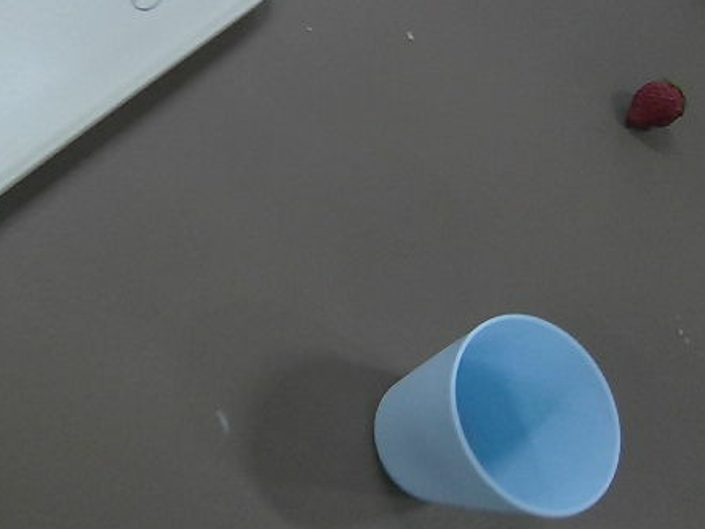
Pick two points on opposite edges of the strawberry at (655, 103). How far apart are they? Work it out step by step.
Real size ~ 2.9 cm
Opposite edges: (655, 82), (655, 127)
Apparent size = 127 - 82 = 45 px
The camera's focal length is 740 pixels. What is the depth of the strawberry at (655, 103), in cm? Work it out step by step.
Depth = focal length * real size / apparent size = 740 * 2.9 / 45 = 47.7 cm
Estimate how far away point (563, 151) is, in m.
0.466
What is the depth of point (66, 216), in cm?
33.7
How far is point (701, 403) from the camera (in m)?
0.420
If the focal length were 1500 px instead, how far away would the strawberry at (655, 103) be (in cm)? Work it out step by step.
Depth = focal length * real size / apparent size = 1500 * 2.9 / 45 = 96.7 cm
